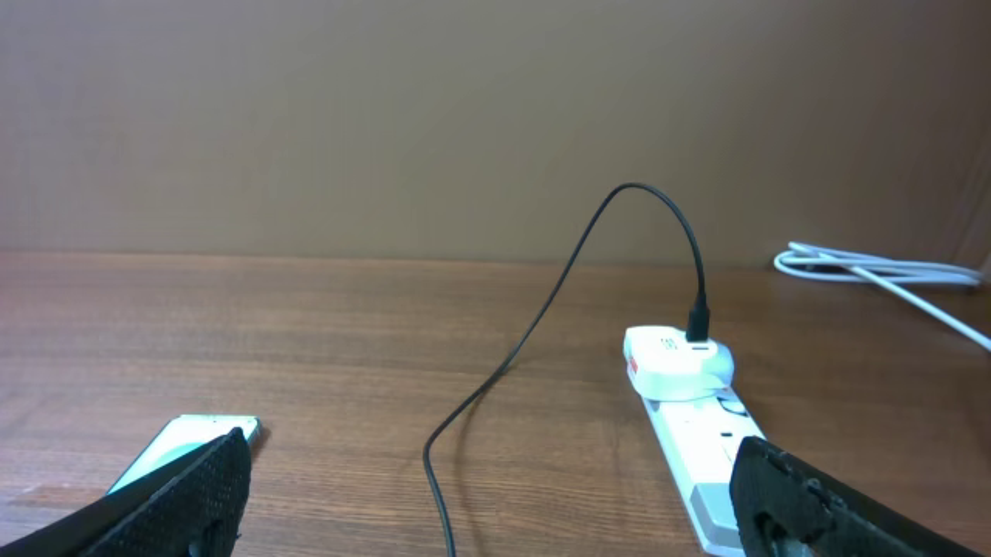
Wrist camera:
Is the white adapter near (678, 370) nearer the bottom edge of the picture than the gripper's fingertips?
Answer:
No.
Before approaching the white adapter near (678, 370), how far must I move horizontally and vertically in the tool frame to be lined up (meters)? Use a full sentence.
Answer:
Aligning the claw with the white adapter near (678, 370) in the gripper's frame takes 0.126 m right and 0.127 m down.
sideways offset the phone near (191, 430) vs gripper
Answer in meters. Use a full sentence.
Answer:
The TCP must translate sideways to align with the phone near (191, 430), by 0.212 m left.
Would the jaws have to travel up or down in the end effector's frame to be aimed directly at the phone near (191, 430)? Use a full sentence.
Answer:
For pointing at the phone near (191, 430), the required vertical shift in the end effector's frame is down.
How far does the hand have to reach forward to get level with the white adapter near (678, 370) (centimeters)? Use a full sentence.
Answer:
The gripper's remaining advance to be level with the white adapter near (678, 370) is 21.2 cm.
